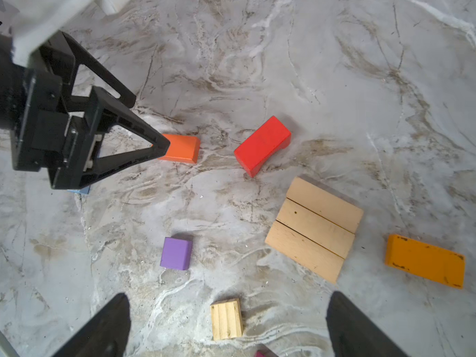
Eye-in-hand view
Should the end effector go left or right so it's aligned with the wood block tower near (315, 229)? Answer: Right, that's it.
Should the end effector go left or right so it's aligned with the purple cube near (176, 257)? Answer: Left, that's it.
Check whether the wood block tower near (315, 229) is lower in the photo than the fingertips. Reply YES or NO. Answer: NO.
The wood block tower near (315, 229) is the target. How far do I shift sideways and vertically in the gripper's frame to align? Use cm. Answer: It's 9.0 centimeters right and 6.7 centimeters down in the gripper's frame.
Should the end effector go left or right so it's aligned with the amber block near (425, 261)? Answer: Right, that's it.
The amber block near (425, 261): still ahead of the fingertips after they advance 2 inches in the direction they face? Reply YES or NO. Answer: YES
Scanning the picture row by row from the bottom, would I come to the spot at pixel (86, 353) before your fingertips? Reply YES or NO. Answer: YES.
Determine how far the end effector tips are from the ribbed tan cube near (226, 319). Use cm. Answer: Roughly 16.1 centimeters.
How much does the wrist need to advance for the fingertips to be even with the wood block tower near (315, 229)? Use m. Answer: Looks like 0.124 meters.
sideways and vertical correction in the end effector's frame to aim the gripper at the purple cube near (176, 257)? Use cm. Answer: The alignment correction needed for the purple cube near (176, 257) in the gripper's frame is 5.6 centimeters left and 10.5 centimeters down.
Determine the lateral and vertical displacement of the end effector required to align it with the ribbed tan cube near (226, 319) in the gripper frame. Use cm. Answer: The sideways and vertical offset from the gripper's axis to the ribbed tan cube near (226, 319) is 0.1 centimeters left and 13.8 centimeters down.
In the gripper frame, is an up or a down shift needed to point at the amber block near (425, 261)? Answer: In gripper coordinates, pointing straight at the amber block near (425, 261) requires the gripper to move down.
